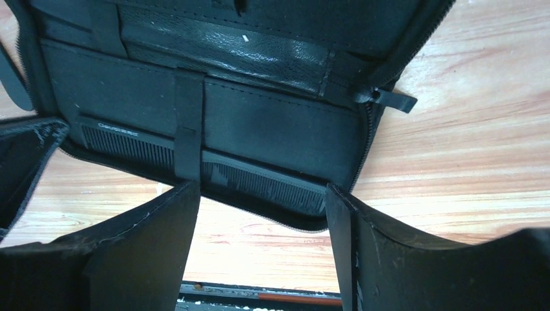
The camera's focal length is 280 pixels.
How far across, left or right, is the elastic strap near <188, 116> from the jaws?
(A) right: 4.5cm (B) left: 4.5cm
(B)
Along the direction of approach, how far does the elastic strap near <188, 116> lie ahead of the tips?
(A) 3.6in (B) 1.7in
(B)
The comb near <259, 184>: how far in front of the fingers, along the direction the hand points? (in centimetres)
2.1cm
